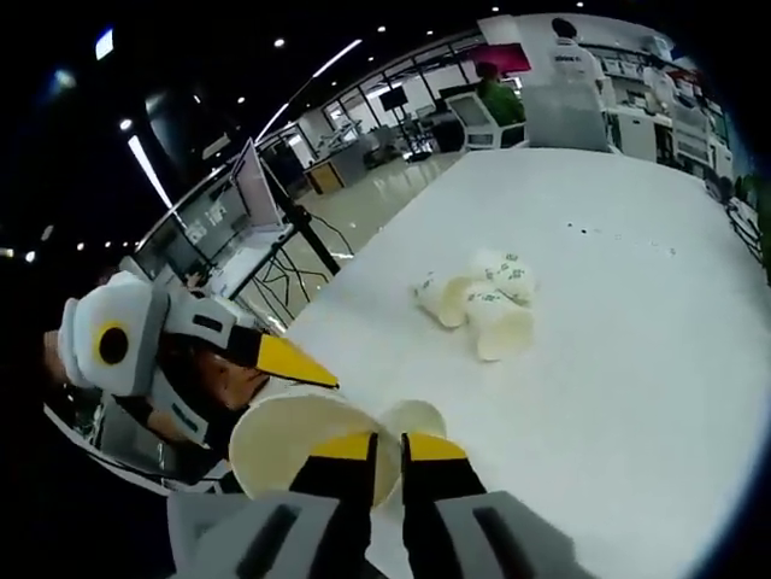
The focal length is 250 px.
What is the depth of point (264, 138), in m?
4.358
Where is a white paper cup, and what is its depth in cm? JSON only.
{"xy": [440, 294], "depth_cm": 32.6}
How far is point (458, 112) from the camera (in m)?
1.532
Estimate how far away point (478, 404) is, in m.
0.264
